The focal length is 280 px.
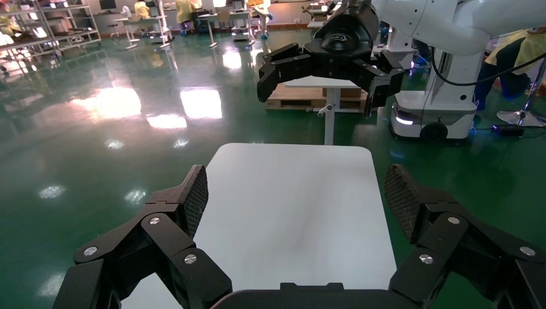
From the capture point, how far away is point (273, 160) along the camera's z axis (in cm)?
94.5

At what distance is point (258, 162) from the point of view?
0.933 metres

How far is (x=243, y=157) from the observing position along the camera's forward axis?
0.951 m
